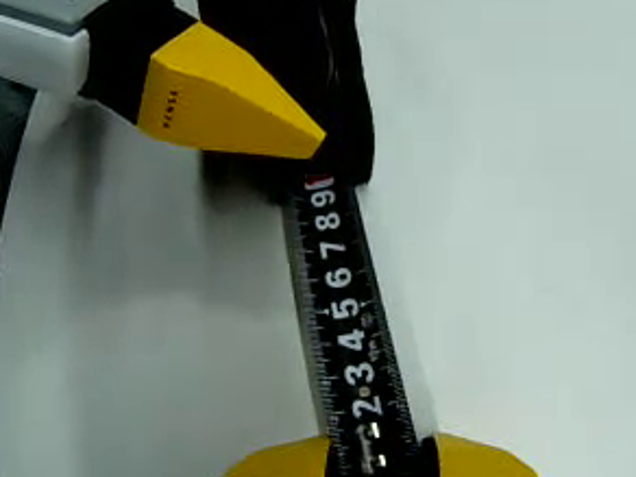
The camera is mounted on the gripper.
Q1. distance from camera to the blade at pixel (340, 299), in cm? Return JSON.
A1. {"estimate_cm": 12.0}

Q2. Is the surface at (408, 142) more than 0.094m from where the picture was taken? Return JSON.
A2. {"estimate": true}

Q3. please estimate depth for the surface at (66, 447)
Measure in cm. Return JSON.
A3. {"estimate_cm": 14.4}

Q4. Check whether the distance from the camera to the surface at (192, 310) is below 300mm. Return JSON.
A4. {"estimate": true}

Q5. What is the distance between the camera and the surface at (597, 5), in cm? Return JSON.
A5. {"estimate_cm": 18.1}

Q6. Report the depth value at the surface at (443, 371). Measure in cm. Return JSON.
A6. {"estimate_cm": 13.2}

